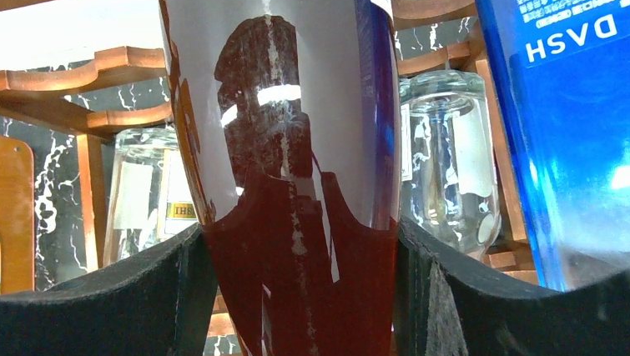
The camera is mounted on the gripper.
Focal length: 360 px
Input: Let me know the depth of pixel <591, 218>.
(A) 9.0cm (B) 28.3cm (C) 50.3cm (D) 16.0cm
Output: A
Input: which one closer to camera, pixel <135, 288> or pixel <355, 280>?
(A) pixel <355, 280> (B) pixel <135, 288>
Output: B
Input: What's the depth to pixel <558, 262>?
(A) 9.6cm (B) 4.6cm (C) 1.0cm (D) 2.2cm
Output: A
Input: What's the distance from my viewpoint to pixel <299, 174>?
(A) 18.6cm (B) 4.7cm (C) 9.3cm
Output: C
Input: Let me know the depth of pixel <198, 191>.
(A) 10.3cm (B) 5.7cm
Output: A
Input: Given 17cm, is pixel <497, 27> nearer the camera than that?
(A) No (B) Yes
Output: B
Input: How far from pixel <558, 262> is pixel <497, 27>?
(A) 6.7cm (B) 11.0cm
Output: A
